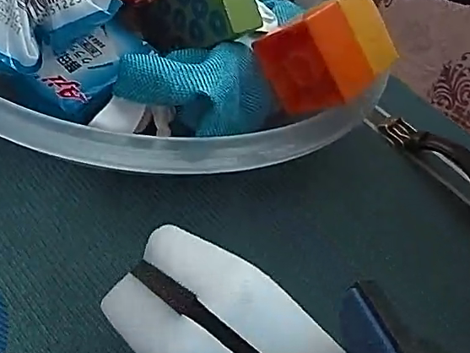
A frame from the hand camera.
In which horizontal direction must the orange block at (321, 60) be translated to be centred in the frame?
left

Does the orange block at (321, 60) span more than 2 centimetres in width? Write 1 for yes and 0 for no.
1

